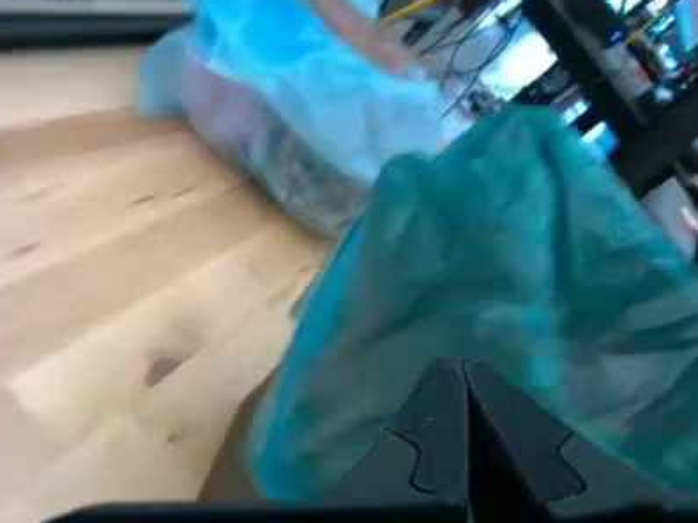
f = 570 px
Q: How far into the scene is the point at column 273, row 168, counting from the camera?
A: 19 inches
Q: Checking: how far is the point at column 52, row 442 from my camera right now?
A: 11 inches
Q: From where this photo was taken, how far away is the point at column 11, row 110?
A: 15 inches
Q: Compared with the point at column 500, row 401, is the point at column 223, row 106 farther from the camera? Yes or no?
A: Yes
